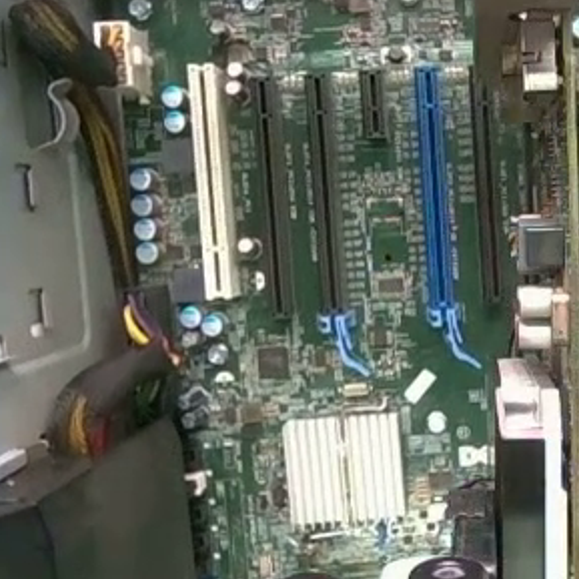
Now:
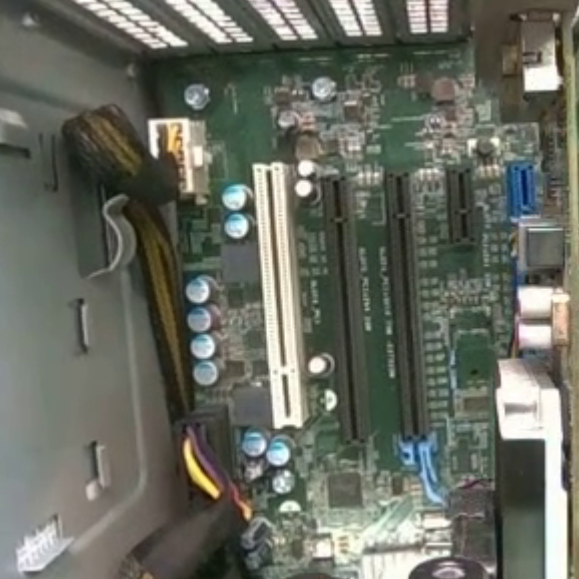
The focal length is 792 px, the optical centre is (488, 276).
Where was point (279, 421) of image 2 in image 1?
[210, 293]
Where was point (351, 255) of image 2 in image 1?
[276, 148]
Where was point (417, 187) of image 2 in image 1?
[336, 90]
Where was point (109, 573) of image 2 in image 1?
[50, 400]
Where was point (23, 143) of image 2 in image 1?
out of view
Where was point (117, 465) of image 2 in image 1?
[60, 313]
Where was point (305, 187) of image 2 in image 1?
[234, 87]
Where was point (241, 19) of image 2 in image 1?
out of view
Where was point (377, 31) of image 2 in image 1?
out of view
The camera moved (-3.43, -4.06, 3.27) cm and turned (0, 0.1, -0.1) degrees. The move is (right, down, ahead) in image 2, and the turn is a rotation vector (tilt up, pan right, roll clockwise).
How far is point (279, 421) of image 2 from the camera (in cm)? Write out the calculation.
Same point in image 1: (210, 293)
Lens distortion: small
With the camera's turn undone = (210, 293) rotated by (0, -0.1, 0.1) degrees = (208, 293)
Parallax in y = 293 − 421 = -128 px
Pixels from centre = 293 − 276 = 17 px
Depth = (focal length × move down − pixels from centre × move ahead) / parallax = (792 × (-4.06) − 17 × 3.27) / (-128) = (-3215.52 − 55.59) / (-128) = -3271.11 / (-128) = 25.6 cm
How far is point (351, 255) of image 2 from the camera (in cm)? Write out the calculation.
Same point in image 1: (276, 148)
Lens distortion: small
With the camera's turn undone = (276, 148) rotated by (0, -0.1, 0.1) degrees = (275, 148)
Parallax in y = 148 − 255 = -107 px
Pixels from centre = 148 − 276 = -128 px
Depth = (focal length × move down − pixels from centre × move ahead) / parallax = (792 × (-4.06) − (-128) × 3.27) / (-107) = (-3215.52 − (-418.56)) / (-107) = -2796.96 / (-107) = 26.1 cm
